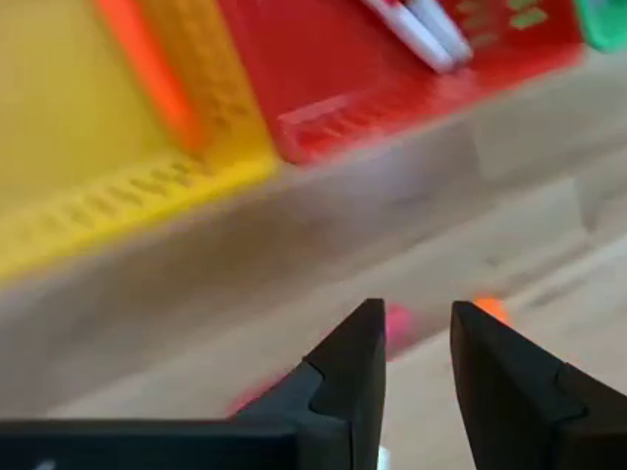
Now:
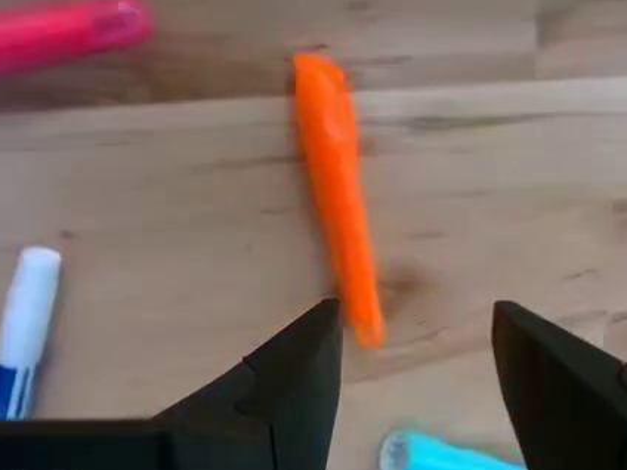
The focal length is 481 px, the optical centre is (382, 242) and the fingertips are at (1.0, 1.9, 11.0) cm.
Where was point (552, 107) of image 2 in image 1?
[605, 261]
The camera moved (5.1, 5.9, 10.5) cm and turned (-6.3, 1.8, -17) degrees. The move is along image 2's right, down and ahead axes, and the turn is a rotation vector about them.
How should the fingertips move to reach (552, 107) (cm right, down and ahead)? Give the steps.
Match in image 1: (605, 261)
Lens distortion: small
Without the rotation = (605, 261) rotated by (6.3, -1.8, 17) degrees = (579, 270)
Shift in y = 270 - 107 = 163 px
Pixels from centre = 270 - 242 = 28 px
Depth = (focal length * move down - pixels from centre * move ahead) / shift = (481 * 5.9 - 28 * 10.5) / 163 = (2837.9 - 294) / 163 = 2543.9 / 163 = 15.6 cm
Right of the camera = (x - centre x) * depth / focal length = (552 - 382) * 15.6 / 481 = 5.5 cm
Down from the camera = (y - centre y) * depth / focal length = (107 - 242) * 15.6 / 481 = -4.4 cm
From the fingertips = (right, down, depth) - fingertips = (5.5, -4.4, 15.6) - (1.0, 1.9, 11.0) = (4.5, -6.3, 4.6) cm
Would closing now pinch that exact spot? no
